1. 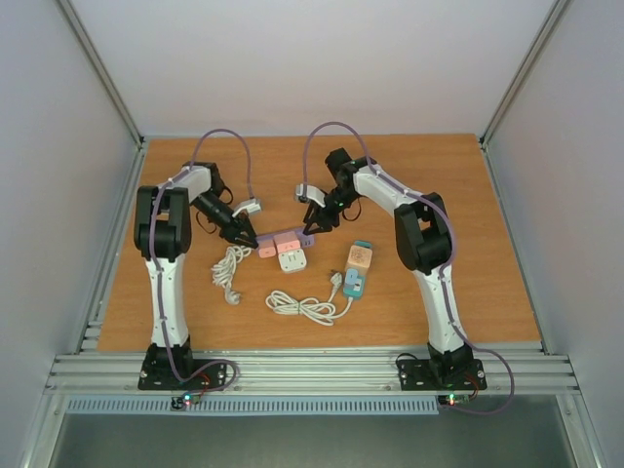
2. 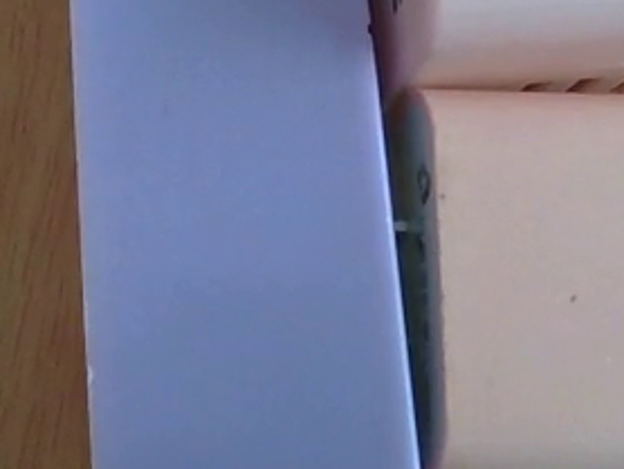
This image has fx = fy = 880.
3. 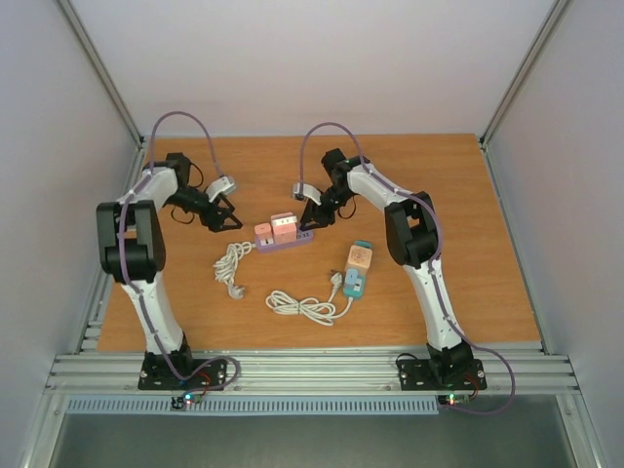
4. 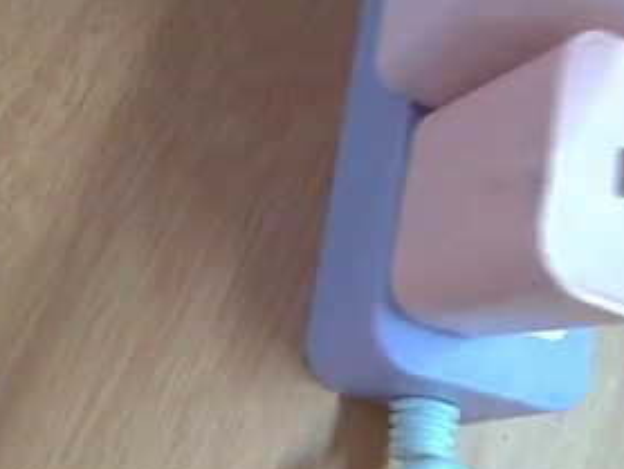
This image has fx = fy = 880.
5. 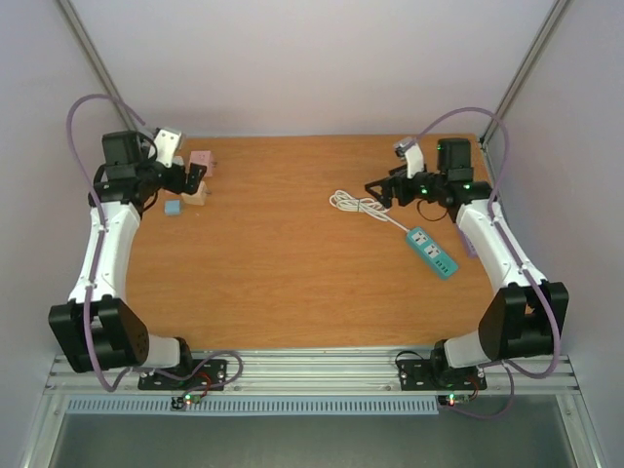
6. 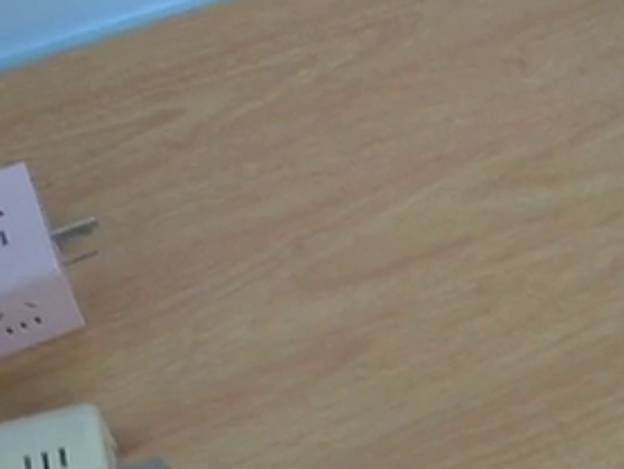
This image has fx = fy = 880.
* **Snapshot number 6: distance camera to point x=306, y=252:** 42.1 cm
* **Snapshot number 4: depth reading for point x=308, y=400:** 18.4 cm
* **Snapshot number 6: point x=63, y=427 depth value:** 31.5 cm
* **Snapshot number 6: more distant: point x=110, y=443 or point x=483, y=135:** point x=483, y=135
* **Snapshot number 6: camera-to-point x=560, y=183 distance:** 44.4 cm
